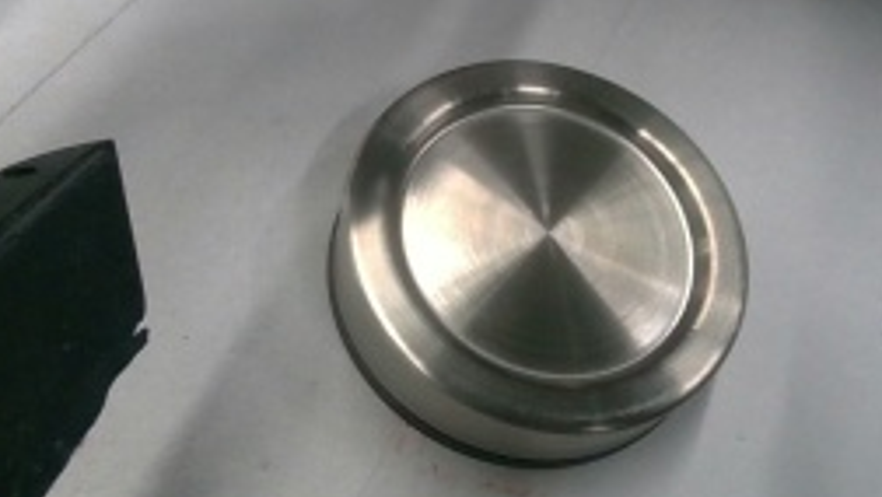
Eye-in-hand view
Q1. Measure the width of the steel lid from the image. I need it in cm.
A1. 7.0 centimeters

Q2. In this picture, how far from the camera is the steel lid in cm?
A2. 12.9 centimeters

